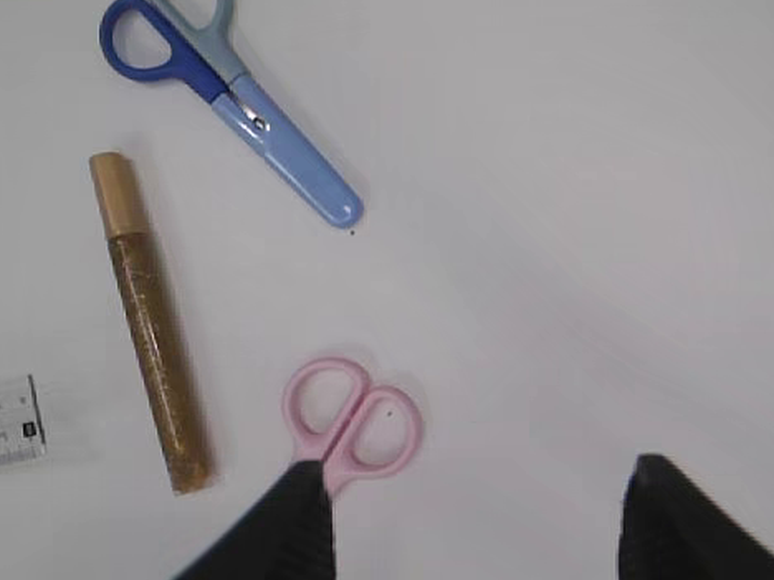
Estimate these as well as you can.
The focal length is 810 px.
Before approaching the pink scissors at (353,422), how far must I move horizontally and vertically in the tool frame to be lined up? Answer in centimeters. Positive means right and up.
-4.2, -9.0
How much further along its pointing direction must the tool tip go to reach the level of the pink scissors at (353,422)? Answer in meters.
0.160
